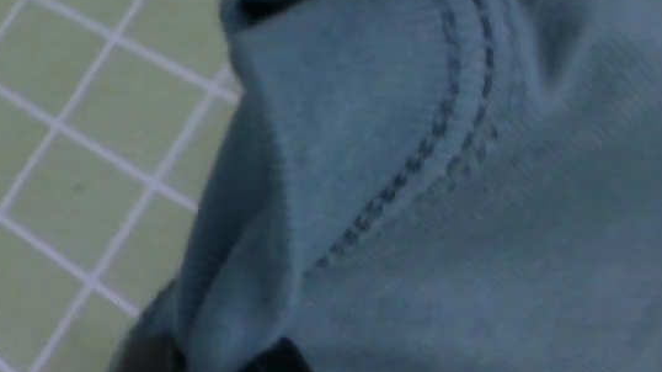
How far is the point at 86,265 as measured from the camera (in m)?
0.411

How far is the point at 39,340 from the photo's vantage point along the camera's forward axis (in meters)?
0.405

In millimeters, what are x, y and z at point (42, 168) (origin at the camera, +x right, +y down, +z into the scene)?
(-115, -7, 435)

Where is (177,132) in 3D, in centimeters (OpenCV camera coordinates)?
(-5.8, -2.0, 42.0)

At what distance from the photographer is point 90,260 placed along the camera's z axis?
412 mm

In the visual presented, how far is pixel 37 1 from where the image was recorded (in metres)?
0.469

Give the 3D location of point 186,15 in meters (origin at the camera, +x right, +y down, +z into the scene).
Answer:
(-0.057, -0.068, 0.440)

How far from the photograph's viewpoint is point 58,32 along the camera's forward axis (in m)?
0.459

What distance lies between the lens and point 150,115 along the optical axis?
16.82 inches

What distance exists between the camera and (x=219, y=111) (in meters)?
0.417

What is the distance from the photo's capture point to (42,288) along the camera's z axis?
16.27 inches

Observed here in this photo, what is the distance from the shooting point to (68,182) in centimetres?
42.9
